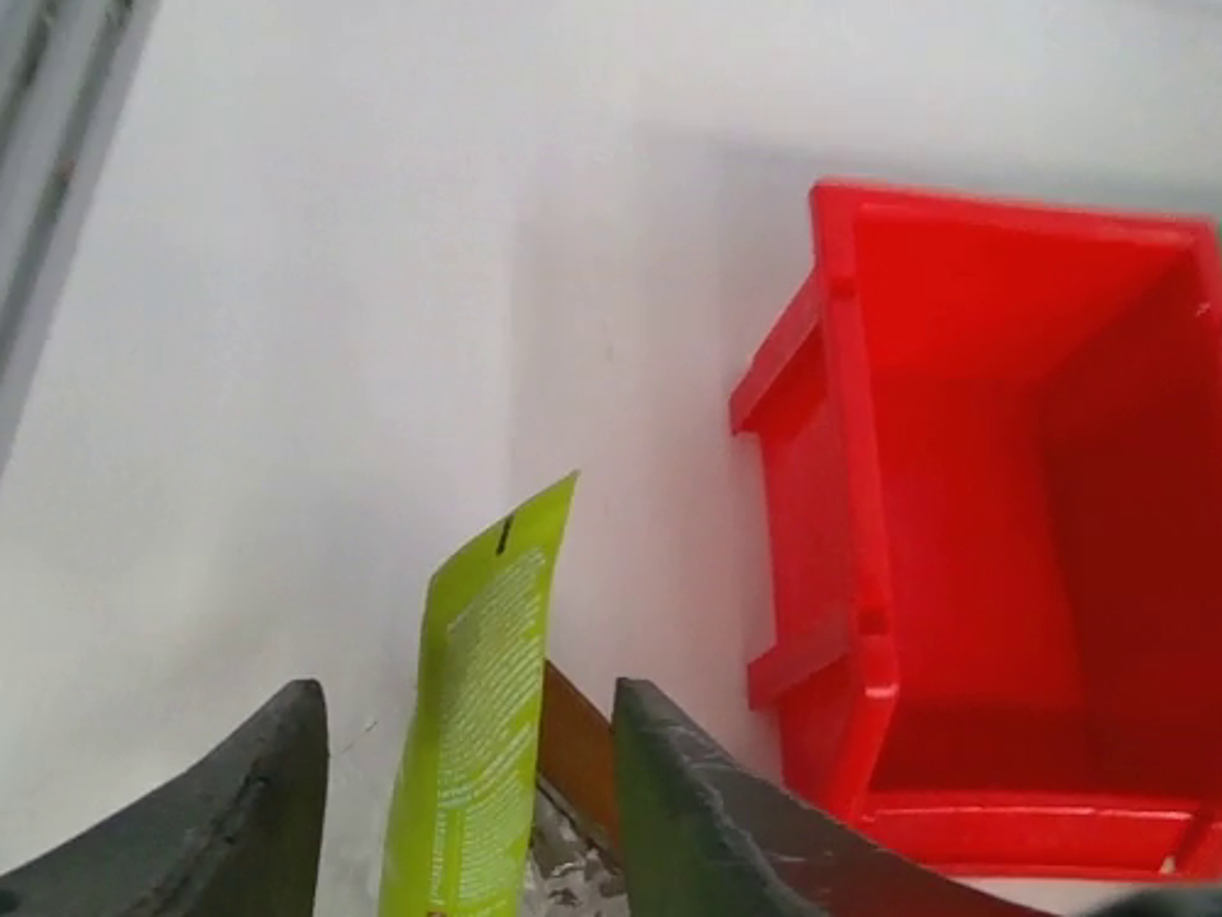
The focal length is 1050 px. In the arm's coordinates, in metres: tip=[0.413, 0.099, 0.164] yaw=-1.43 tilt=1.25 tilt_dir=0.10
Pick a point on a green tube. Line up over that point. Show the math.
Green tube: at (465, 776)
Where the gripper would land: (452, 753)
Gap right in the picture ≈ 0.003 m
Gap up in the picture ≈ -0.003 m
Picture right, in the arm's axes = (cos(yaw), sin(yaw)) = (cos(-1.43), sin(-1.43)) = (0.140, -0.990)
Picture up, in the arm's axes = (-sin(yaw), cos(yaw)) = (0.990, 0.140)
Move = gap right × picture right + gap up × picture up = 0.003 × (0.140, -0.990) + (-0.003) × (0.990, 0.140) = (-0.003, -0.003) m
Goal = tip + move = (0.413, 0.099) + (-0.003, -0.003) = (0.410, 0.096) m
Length of the move = √((-0.003)² + (-0.003)²) = 0.004 m
Lined up before the move (within 0.02 m)? 0.004 < 0.02, so yes
